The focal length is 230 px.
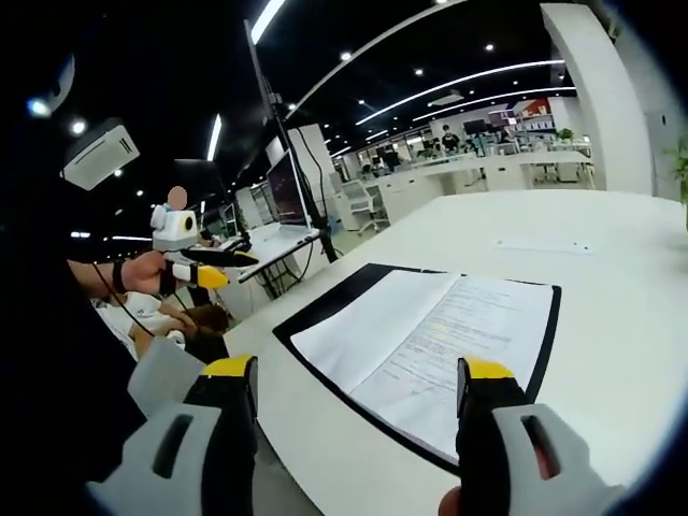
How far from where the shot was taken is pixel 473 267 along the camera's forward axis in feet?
1.39

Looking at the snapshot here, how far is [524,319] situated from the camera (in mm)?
242

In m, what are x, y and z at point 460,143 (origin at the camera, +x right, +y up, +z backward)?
(2.678, 2.991, -4.639)

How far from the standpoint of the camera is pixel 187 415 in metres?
0.07

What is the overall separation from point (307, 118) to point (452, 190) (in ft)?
11.34

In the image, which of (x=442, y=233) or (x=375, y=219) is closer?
(x=442, y=233)

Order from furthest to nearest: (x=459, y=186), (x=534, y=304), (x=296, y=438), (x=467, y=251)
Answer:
(x=459, y=186), (x=467, y=251), (x=534, y=304), (x=296, y=438)

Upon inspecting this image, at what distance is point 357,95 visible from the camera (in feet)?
12.31

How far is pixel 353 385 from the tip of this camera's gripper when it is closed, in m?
0.17

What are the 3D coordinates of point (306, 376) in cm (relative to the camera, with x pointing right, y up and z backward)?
(-7.1, -17.5, -31.5)

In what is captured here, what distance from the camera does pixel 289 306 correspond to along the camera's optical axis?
56.2 cm

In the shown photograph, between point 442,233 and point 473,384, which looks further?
point 442,233

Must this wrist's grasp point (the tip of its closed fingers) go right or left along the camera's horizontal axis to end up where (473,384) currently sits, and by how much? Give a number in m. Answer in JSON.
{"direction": "right", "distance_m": 0.068}

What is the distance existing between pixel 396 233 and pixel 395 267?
0.896ft

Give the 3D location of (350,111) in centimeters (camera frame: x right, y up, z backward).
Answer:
(-5.0, 349.2, -437.4)

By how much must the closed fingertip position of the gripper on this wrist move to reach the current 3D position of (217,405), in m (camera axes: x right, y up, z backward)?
(-0.071, -0.009, 0.045)

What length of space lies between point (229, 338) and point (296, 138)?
4.61m

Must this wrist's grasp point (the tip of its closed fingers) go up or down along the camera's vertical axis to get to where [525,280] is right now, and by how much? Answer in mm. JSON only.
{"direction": "up", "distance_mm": 32}

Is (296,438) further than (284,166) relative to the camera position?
No

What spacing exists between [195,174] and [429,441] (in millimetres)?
1882

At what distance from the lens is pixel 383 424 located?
0.672 ft

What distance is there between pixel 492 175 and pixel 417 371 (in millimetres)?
2338

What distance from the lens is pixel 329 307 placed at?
0.49m

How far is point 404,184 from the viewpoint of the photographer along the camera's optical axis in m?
2.65

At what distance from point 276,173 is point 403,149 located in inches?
208.01

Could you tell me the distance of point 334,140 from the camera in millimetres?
5005

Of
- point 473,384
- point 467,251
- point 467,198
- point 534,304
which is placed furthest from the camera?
point 467,198
